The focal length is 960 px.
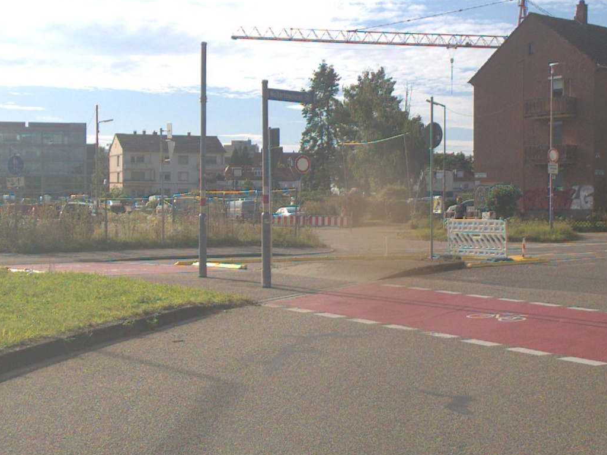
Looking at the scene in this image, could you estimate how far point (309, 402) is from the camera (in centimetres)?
751

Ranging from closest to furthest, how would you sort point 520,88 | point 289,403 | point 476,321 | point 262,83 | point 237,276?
1. point 289,403
2. point 476,321
3. point 262,83
4. point 237,276
5. point 520,88

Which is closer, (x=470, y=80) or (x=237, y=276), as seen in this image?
(x=237, y=276)

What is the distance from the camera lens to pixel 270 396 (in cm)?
766

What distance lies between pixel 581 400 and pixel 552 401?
26 centimetres

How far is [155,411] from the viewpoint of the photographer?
703 cm

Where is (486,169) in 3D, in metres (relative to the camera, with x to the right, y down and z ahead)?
(12.42, -3.77, 65.36)

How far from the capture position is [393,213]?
69.8 meters

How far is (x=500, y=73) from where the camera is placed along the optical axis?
211ft

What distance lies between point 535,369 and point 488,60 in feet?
190

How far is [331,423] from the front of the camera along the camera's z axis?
6885 mm

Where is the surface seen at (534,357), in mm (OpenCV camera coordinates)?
(2392, 1284, 10023)

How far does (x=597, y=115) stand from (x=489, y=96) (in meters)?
8.18

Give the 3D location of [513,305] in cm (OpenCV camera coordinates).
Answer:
(323, 115, 1491)

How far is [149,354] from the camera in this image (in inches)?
380

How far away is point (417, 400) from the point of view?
7730mm

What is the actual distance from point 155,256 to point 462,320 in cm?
1536

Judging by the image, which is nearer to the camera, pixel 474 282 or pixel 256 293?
pixel 256 293

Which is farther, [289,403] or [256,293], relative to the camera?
[256,293]

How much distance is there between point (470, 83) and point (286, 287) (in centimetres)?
5118

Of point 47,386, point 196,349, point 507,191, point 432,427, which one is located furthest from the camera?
point 507,191

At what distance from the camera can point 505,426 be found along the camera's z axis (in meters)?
6.92

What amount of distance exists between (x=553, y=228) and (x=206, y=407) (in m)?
36.0
